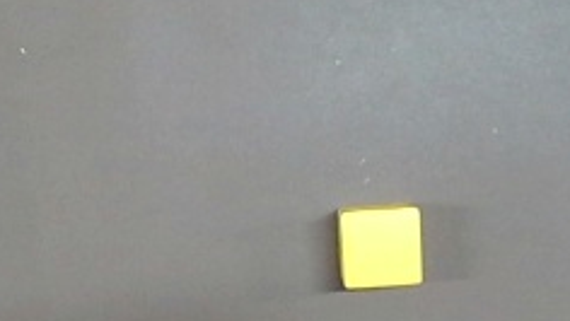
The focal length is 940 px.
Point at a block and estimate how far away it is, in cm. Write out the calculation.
Location: (382, 247)
Opposite edges: (336, 250), (421, 245)
Size in pixels = √((421 - 336)² + (250 - 245)²) = 85 px
Physical size ≈ 5.4 cm
Depth = focal length · physical size / size in pixels = 940 · 5.4 / 85 = 59.7 cm
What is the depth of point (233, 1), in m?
0.631
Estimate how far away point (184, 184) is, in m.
0.652
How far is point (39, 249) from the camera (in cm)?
66.4
